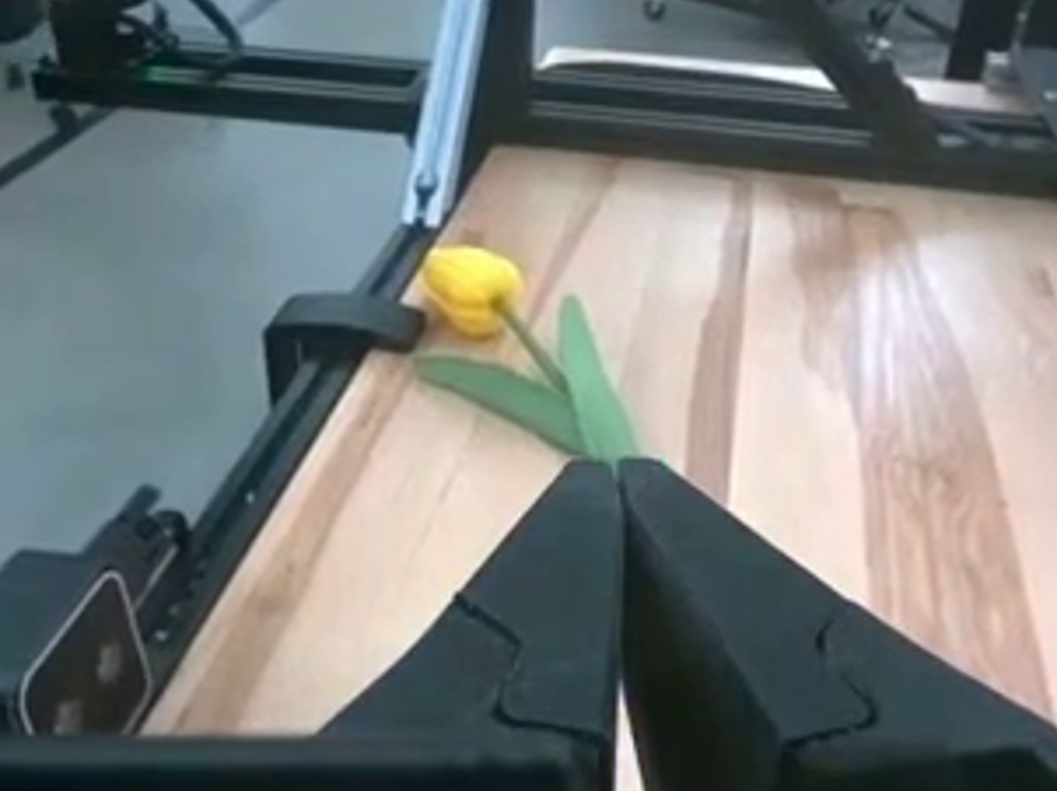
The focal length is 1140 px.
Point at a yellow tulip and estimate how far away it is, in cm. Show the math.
Location: (474, 292)
Endpoints: (422, 275), (515, 306)
Span in pixels = √((515 - 422)² + (306 - 275)²) = 98 px
Actual span ≈ 3.9 cm
Distance = focal length × actual span / span in pixels = 1140 × 3.9 / 98 = 45.4 cm
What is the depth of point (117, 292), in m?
2.096
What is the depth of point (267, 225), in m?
2.353
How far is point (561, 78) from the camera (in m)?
0.671
